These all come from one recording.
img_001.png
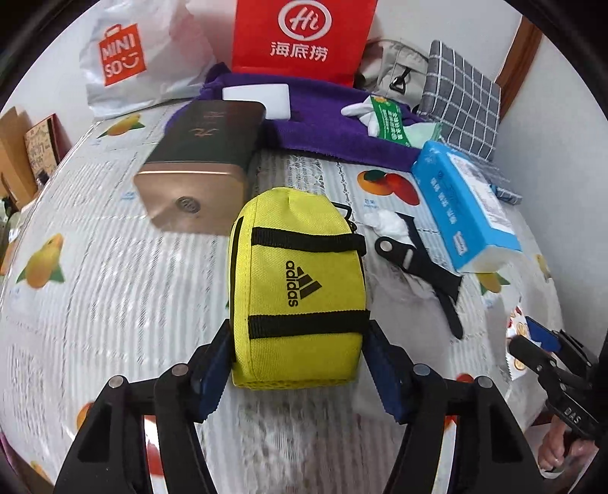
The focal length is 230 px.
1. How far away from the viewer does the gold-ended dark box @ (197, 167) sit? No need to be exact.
12cm, roughly.
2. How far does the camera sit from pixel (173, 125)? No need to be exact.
Estimated at 15cm.
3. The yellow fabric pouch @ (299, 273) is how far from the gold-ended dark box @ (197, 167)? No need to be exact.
Best guess: 9cm.
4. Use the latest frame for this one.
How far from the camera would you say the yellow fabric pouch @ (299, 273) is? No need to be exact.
Around 11cm.
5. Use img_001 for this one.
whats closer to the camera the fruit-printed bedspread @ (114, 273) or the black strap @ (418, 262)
The fruit-printed bedspread.
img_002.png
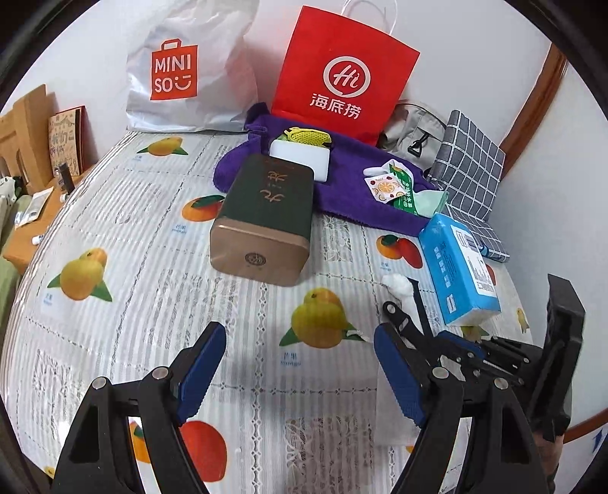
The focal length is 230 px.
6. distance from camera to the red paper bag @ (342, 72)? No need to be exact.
Maybe 30cm.
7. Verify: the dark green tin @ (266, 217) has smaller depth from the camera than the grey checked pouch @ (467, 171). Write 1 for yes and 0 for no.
1
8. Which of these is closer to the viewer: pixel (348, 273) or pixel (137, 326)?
Should be pixel (137, 326).
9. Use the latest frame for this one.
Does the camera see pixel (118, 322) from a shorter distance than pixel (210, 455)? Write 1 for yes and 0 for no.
0
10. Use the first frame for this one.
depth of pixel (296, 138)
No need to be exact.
Its depth is about 22cm.
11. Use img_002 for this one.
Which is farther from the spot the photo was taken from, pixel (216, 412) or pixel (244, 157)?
pixel (244, 157)
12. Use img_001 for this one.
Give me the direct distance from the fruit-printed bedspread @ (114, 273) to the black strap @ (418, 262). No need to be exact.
Approximately 25cm.
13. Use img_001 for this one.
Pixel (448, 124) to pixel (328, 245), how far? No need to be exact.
Close to 43cm.
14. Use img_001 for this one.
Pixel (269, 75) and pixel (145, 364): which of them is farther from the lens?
pixel (269, 75)
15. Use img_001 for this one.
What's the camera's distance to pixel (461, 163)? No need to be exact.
Approximately 21cm.
